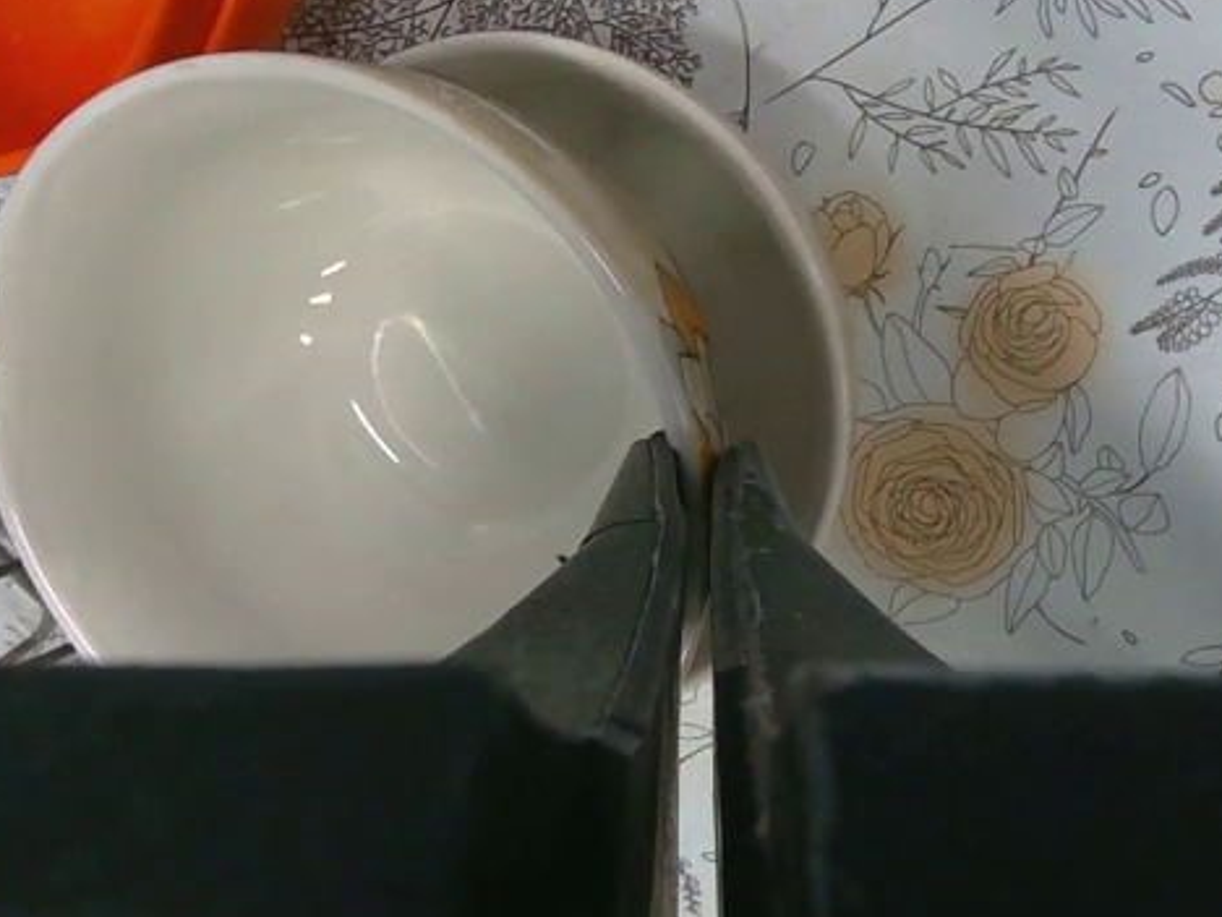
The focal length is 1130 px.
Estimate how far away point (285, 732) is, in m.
0.033
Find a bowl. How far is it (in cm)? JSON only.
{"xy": [586, 95], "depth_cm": 21.8}
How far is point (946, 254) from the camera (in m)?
0.226
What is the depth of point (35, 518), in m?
0.169
